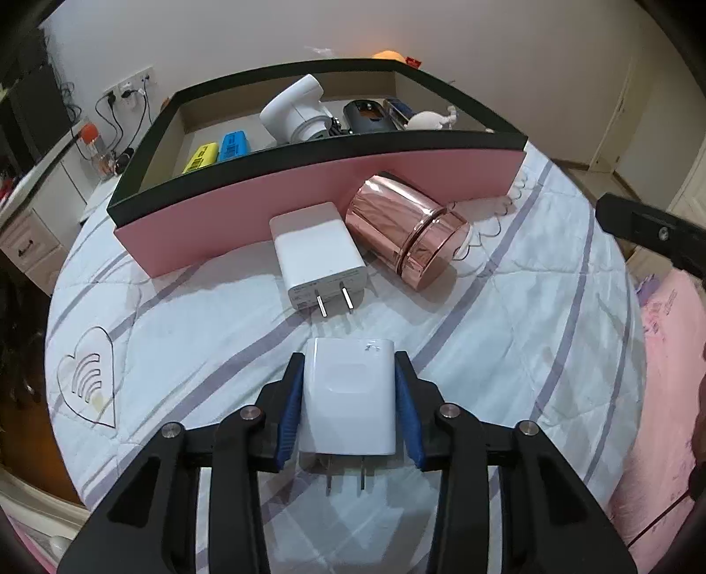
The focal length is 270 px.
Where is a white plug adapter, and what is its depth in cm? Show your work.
Location: (322, 266)
Edges: (281, 271), (357, 250)
Apparent span = sqrt((357 - 281)^2 + (271 - 250)^2) = 79 px
Actual span: about 3.8 cm
Depth = focal length * actual span / apparent span = 270 * 3.8 / 79 = 13.0 cm
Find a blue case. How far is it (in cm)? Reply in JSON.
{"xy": [234, 146], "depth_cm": 18.9}
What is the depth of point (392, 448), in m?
0.094
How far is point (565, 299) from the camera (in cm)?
13.8
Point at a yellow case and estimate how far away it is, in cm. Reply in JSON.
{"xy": [207, 154], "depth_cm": 18.7}
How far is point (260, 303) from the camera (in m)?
0.135
